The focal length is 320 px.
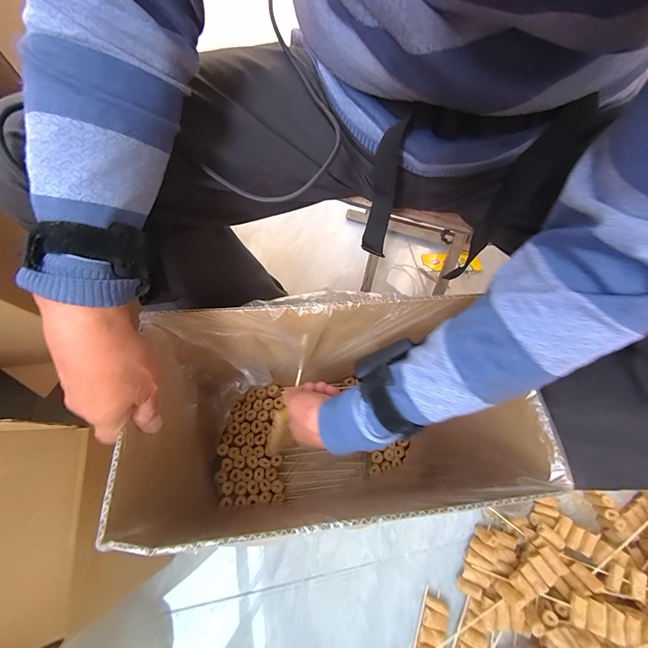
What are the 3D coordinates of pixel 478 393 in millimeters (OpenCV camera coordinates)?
(111, 50, 232)

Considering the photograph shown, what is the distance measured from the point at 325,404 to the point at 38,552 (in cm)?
29.2

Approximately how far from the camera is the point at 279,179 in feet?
1.099

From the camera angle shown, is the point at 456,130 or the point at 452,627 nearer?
the point at 456,130

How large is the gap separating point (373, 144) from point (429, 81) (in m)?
0.093

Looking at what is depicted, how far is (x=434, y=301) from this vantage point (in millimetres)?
343

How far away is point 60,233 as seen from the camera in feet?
0.642

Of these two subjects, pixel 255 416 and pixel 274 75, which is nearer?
pixel 274 75

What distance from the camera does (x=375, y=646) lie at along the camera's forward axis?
0.475 metres

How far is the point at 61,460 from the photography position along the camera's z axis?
0.328 meters

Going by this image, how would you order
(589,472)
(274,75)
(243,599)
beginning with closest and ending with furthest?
1. (274,75)
2. (589,472)
3. (243,599)

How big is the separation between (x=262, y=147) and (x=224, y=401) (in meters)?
0.325

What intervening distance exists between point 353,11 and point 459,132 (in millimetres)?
129

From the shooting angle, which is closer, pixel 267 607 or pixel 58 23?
pixel 58 23

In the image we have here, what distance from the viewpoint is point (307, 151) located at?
333mm

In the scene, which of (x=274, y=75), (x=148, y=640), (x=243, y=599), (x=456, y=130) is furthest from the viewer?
(x=243, y=599)

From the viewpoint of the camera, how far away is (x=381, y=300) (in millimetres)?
337

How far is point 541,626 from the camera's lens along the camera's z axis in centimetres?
44.9

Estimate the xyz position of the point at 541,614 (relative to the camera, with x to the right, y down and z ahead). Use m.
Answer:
(0.319, 0.428, 0.471)

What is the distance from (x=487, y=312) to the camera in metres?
0.228

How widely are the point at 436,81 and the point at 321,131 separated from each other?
0.446ft

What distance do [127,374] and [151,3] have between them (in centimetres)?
24.5

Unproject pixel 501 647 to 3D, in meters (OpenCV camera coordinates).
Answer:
(0.264, 0.480, 0.474)
